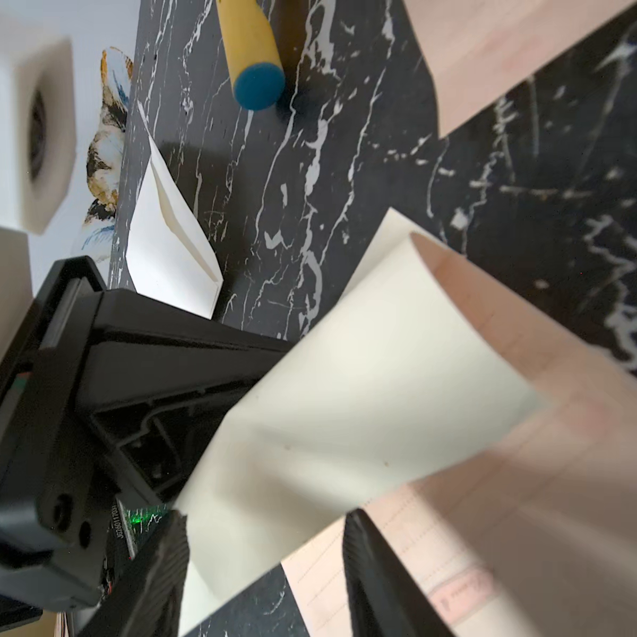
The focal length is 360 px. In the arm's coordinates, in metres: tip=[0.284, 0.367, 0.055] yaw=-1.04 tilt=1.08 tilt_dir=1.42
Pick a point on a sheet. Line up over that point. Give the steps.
Sheet: at (611, 525)
Spot straight below the gripper: (310, 513)
Gap right in the picture ~ 0.059 m
Gap up in the picture ~ 0.009 m (measured in the arm's xy plane; from this camera angle, the point appears below the landing spot)
Picture right, in the arm's axes = (cos(yaw), sin(yaw)) = (cos(-1.04), sin(-1.04)) = (0.506, -0.862)
Picture up, in the arm's axes = (-sin(yaw), cos(yaw)) = (0.862, 0.506)
Move = gap right * picture right + gap up * picture up = 0.059 * (0.506, -0.862) + 0.009 * (0.862, 0.506) = (0.038, -0.046) m
New position = tip + move = (0.284, 0.367) + (0.038, -0.046) = (0.322, 0.321) m
Distance to move = sqrt(0.038**2 + (-0.046)**2) = 0.060 m
Lined up to begin with (within 0.02 m)? 0.060 >= 0.02, so no
